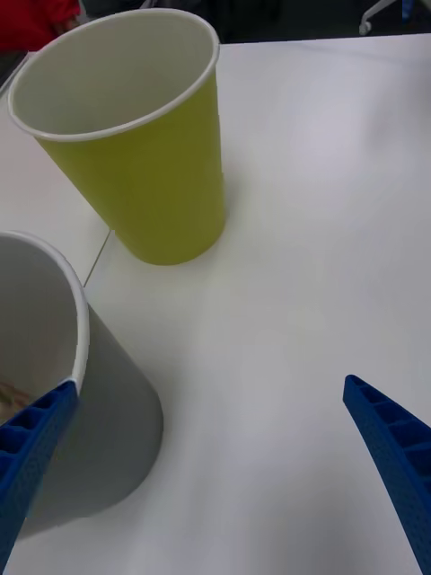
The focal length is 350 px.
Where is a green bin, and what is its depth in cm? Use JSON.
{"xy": [156, 171], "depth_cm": 33.2}
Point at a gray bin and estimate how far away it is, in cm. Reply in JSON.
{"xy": [89, 432], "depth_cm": 21.3}
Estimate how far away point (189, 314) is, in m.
0.444
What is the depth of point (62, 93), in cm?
39.5
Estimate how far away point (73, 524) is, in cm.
35.3
